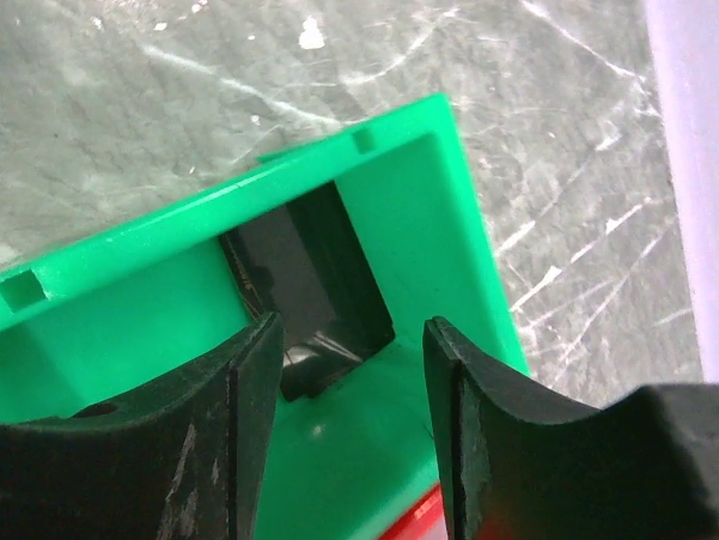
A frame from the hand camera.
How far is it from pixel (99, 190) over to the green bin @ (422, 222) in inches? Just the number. 4.6
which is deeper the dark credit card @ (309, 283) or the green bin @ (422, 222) dark credit card
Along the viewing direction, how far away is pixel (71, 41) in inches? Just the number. 6.3
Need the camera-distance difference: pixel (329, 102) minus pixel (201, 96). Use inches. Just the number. 1.1
